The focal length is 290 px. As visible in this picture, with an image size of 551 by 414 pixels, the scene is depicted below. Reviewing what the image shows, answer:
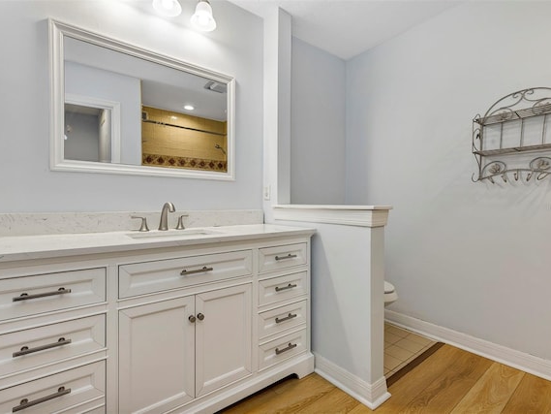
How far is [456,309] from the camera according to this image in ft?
6.91

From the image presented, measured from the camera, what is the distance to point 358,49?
2.69 m

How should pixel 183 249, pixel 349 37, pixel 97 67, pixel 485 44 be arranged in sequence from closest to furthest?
pixel 183 249, pixel 97 67, pixel 485 44, pixel 349 37

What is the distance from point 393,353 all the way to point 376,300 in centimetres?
77

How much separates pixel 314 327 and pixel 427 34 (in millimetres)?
2359

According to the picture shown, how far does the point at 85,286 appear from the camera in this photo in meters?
1.03

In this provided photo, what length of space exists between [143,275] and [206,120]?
119cm

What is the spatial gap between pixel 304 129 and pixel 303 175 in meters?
0.40

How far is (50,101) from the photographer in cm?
140

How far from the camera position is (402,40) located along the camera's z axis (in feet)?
8.00

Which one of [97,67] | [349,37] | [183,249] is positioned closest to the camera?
[183,249]

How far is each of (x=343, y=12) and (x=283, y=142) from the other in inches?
42.2

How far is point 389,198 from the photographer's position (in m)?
2.52

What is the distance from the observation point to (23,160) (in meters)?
1.34

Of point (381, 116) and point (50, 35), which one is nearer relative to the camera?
point (50, 35)

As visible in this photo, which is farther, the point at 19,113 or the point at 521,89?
the point at 521,89

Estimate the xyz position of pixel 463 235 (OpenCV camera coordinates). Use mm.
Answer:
(1340, 201, 2078)

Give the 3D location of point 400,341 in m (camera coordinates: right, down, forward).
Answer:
(0.93, 1.00, 2.16)

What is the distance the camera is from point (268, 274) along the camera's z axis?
1.56m

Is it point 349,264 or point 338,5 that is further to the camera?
point 338,5

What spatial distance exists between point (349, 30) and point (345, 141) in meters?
0.94

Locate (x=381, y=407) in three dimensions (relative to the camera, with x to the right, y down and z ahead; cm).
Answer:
(53, 102, 146)

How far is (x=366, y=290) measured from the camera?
1.49 m
